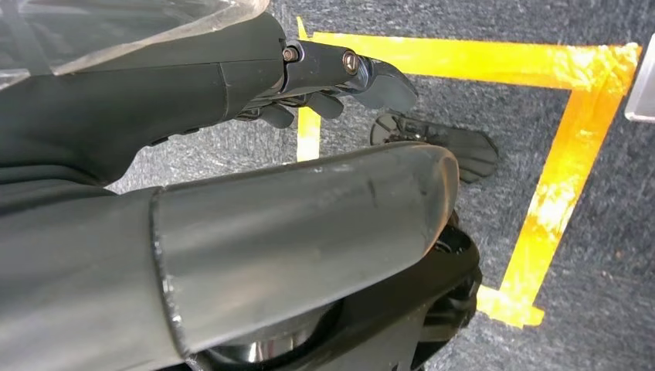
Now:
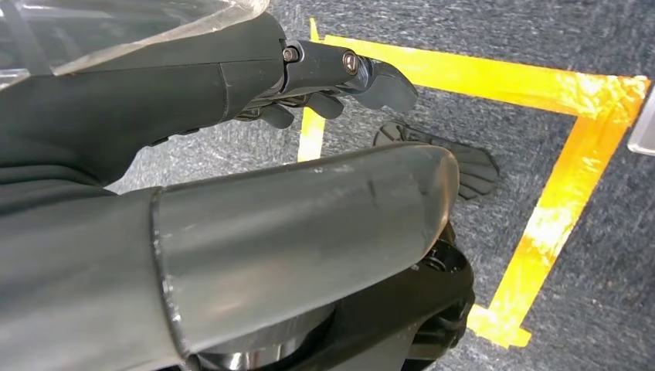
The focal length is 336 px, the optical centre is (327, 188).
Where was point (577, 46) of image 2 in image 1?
[565, 20]
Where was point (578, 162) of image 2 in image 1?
[576, 136]
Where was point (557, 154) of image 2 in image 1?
[554, 130]
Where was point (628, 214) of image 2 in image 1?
[630, 183]
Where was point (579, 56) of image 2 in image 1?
[568, 29]
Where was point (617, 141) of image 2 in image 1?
[613, 110]
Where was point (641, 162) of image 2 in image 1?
[639, 130]
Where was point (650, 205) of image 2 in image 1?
[652, 172]
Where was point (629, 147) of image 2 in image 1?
[626, 115]
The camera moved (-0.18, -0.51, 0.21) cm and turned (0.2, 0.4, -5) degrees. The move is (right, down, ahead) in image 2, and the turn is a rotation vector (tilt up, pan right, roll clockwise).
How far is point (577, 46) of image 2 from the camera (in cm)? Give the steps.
Match in image 1: (565, 20)
Lens distortion: small
Corrected for the turn = (565, 20) rotated by (-0.2, -0.4, 5) degrees = (575, 43)
Shift in y = 43 - 46 = -3 px, too small to triangulate
Depth by eye ≈ 48.8 cm
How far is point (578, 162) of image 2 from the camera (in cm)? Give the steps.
Match in image 1: (576, 136)
Lens distortion: small
Corrected for the turn = (576, 136) rotated by (-0.2, -0.4, 5) degrees = (576, 159)
Shift in y = 159 - 162 = -3 px, too small to triangulate
Depth by eye ≈ 52.8 cm
